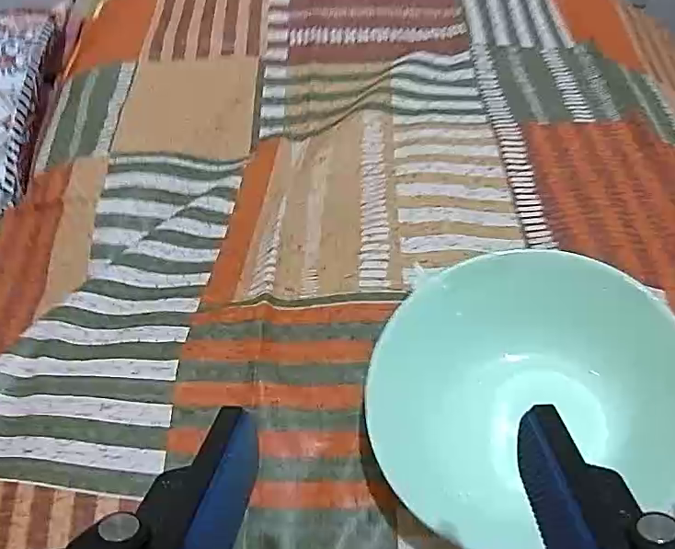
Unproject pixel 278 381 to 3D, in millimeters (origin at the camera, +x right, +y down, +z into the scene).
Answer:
(-30, 52, 275)

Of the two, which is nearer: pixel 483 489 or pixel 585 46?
pixel 483 489

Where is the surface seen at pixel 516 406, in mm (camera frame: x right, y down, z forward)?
(85, 63, 257)

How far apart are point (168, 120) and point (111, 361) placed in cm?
24.6

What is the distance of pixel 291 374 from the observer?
0.909 ft

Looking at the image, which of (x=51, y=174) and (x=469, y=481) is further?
(x=51, y=174)

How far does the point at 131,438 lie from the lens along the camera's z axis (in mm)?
259

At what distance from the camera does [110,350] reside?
0.290m

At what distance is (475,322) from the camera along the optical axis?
25.6 cm

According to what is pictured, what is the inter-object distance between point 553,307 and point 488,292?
0.105 ft

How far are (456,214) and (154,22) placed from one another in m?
0.390

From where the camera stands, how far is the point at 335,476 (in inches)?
9.64

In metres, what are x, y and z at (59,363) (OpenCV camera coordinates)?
(-0.156, 0.049, 0.287)

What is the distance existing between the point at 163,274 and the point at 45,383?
0.101 metres

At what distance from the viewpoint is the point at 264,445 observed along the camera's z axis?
0.836 ft

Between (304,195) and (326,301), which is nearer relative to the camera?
(326,301)

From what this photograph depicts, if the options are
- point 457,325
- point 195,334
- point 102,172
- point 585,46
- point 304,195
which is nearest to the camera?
point 457,325

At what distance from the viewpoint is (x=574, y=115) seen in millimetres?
422

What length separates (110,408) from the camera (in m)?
0.267

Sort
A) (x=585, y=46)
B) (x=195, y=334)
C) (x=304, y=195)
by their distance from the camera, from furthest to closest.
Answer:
(x=585, y=46), (x=304, y=195), (x=195, y=334)

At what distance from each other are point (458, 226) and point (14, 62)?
468mm

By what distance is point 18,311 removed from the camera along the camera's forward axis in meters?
0.356

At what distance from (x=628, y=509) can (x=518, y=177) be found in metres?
0.323
